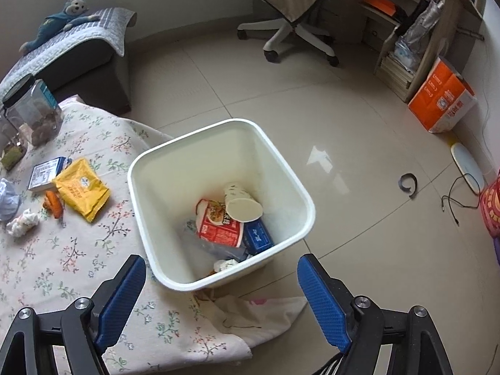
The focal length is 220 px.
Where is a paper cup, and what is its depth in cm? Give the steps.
Pixel: (242, 208)
Edge pixels: (224, 190), (255, 220)
Size in pixels = sqrt((255 - 224)**2 + (220 - 190)**2) = 43 px
Physical size ~ 9.0 cm
Depth = focal length * physical size / size in pixels = 220 * 9.0 / 43 = 46.0 cm
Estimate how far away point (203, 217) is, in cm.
44.8
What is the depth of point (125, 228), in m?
0.286
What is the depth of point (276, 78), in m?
0.835
